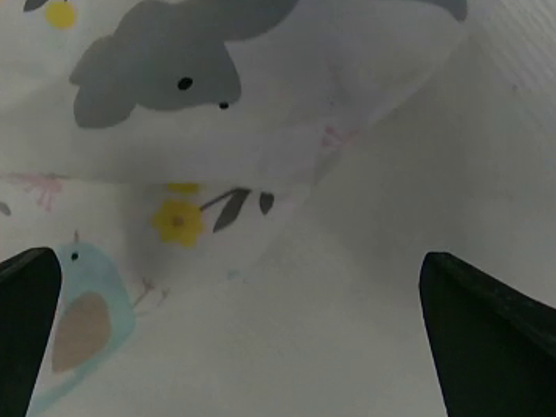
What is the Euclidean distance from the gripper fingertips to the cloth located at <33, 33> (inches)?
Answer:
3 inches
